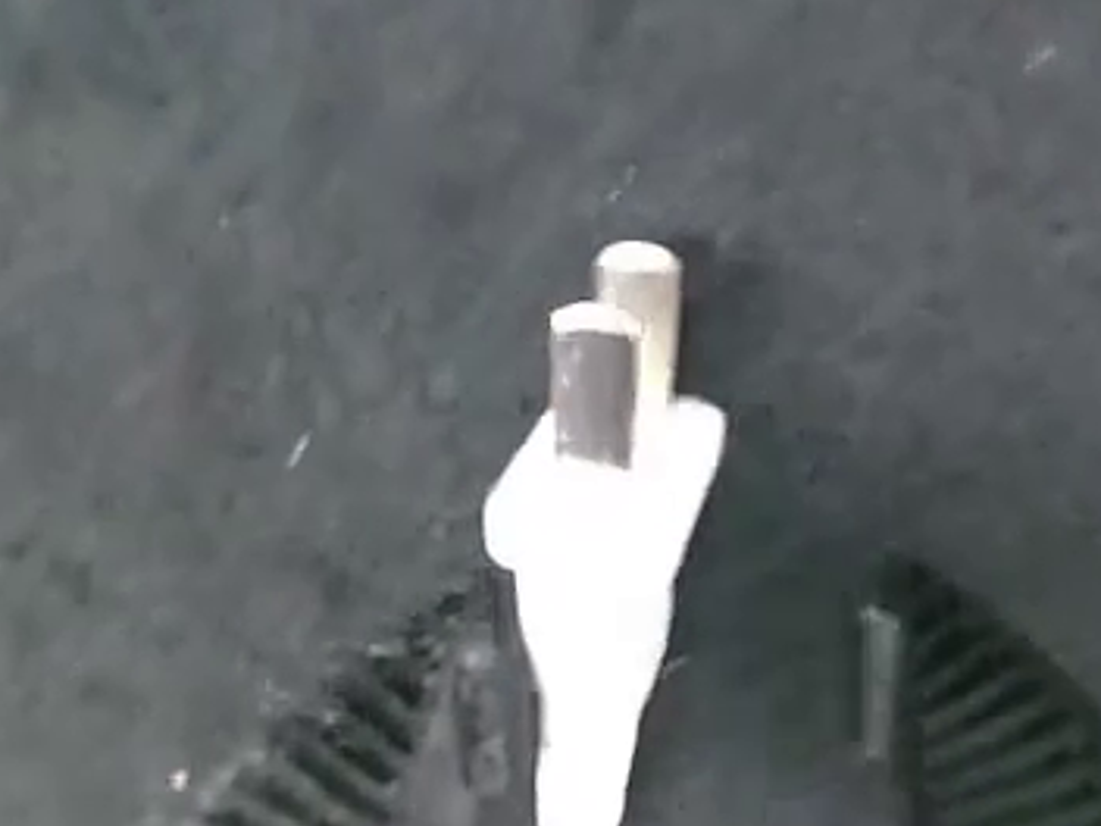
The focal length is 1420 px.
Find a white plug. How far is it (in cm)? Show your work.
Location: (592, 511)
Endpoints: (486, 516), (676, 568)
Apparent size = sqrt((676 - 486)^2 + (568 - 516)^2) = 197 px
True size ≈ 1.6 cm
Depth = focal length * true size / apparent size = 1420 * 1.6 / 197 = 11.5 cm
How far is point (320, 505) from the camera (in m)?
0.123
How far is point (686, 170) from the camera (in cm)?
11.2
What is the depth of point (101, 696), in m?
0.131
